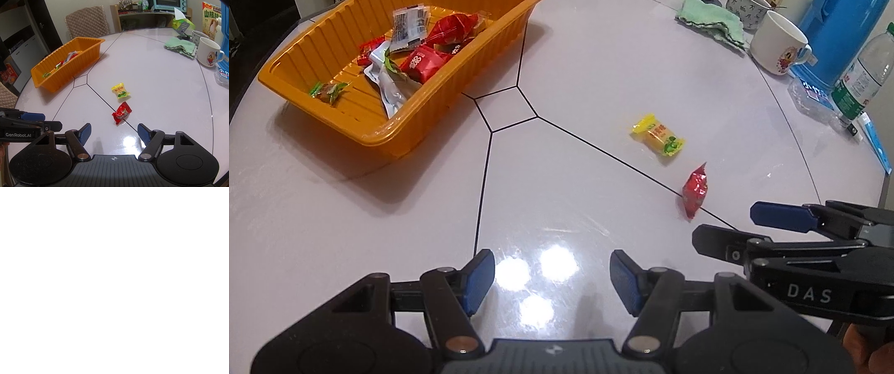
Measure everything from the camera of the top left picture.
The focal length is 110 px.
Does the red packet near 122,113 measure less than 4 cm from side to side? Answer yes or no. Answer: Yes
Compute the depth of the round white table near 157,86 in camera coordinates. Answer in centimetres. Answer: Approximately 24.6 cm
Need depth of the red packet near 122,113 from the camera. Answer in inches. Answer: Approximately 7.9 in
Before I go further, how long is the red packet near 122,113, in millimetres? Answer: Approximately 39 mm
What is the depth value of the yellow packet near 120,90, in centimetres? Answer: Approximately 24.2 cm
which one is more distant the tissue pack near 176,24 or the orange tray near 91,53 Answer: The tissue pack
